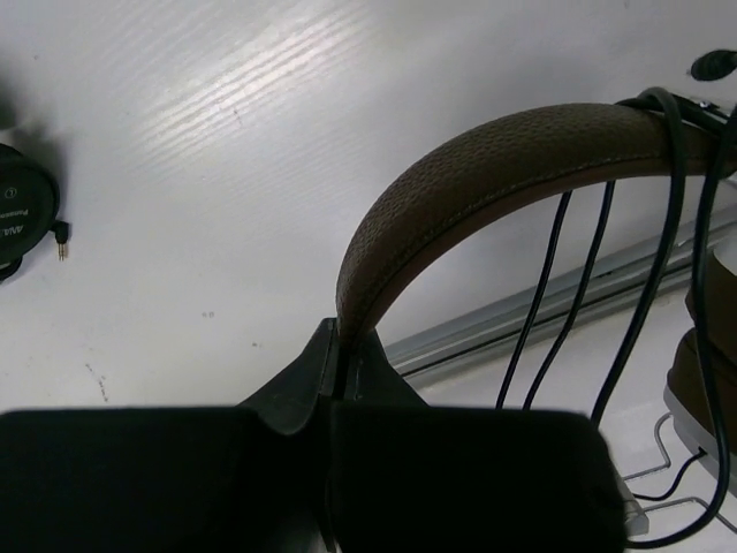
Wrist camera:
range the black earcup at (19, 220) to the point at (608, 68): 33.8 centimetres
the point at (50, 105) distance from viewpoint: 25.6 centimetres
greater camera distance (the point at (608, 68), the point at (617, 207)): the point at (617, 207)
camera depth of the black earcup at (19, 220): 25.7 centimetres
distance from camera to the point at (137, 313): 32.6 centimetres
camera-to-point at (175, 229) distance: 29.2 centimetres
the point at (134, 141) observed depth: 26.5 centimetres
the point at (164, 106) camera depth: 25.5 centimetres
